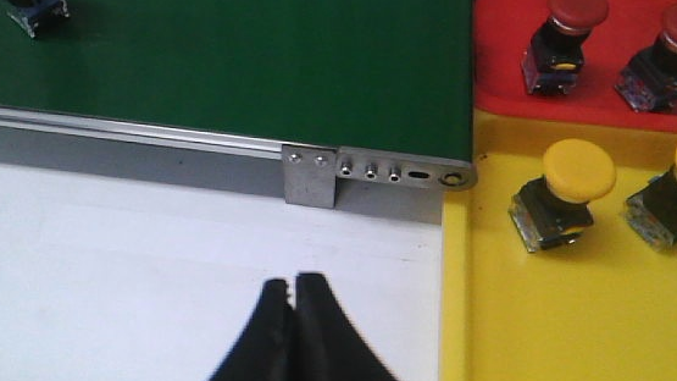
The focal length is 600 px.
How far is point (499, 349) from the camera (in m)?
0.347
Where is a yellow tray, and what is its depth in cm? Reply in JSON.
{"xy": [562, 338], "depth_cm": 34.9}
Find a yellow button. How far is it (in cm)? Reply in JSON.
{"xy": [578, 167], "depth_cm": 32.3}
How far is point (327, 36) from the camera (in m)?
0.394
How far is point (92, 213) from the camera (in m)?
0.409
